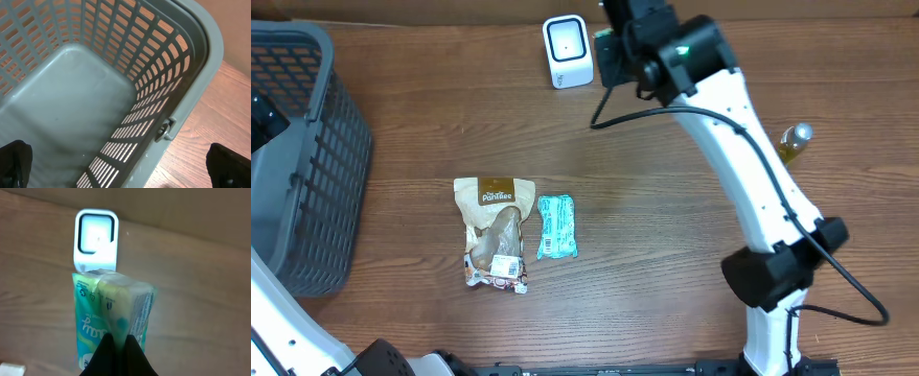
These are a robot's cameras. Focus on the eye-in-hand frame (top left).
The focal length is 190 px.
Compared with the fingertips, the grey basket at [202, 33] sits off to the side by 4.0 inches to the right.
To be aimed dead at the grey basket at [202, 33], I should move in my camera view up.
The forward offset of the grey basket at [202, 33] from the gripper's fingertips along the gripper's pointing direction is 6.1 inches.
